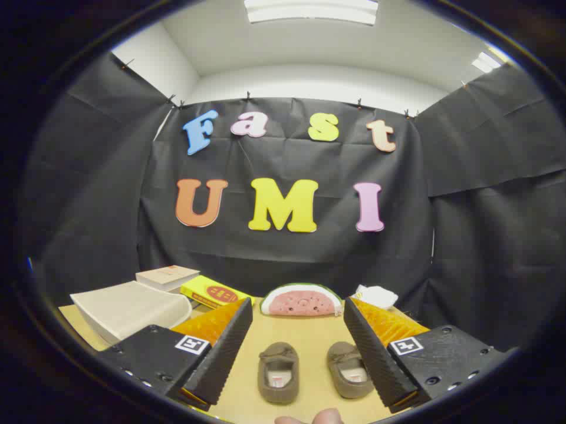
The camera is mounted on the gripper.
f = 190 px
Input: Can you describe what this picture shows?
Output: A wide-angle view from a gripper shows a table with a pair of small shoes, a watermelon-slice item and some books and boxes, in front of a black backdrop with colourful letters.
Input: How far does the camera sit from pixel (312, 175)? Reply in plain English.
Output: Around 100.3 cm.
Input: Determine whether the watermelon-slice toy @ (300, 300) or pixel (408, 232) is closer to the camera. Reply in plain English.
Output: The closer one is the watermelon-slice toy @ (300, 300).
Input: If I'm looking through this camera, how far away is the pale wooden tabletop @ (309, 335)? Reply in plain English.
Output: It's roughly 44.4 cm from the lens.
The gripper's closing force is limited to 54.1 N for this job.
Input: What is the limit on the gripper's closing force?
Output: 54.1 N
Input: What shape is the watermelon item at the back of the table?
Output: It is roughly a half circle, with the curved rind on top.
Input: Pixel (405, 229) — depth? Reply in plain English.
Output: I'd say 88.6 cm.
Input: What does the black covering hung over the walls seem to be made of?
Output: Fabric or cloth
